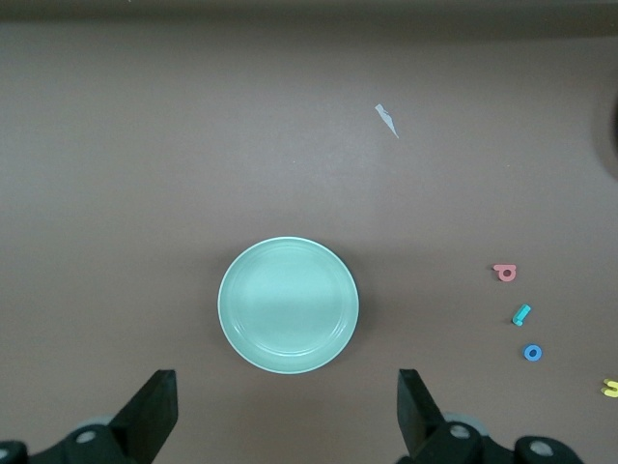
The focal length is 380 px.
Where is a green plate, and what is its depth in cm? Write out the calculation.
Pixel: (288, 297)
Endpoints: (218, 305), (357, 305)
Span in pixels = 357 - 218 = 139 px
Real span ≈ 19.7 cm
Depth = focal length × real span / span in pixels = 380 × 19.7 / 139 = 53.9 cm
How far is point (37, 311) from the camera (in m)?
0.561
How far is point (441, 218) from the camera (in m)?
0.535
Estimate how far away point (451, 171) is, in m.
0.528
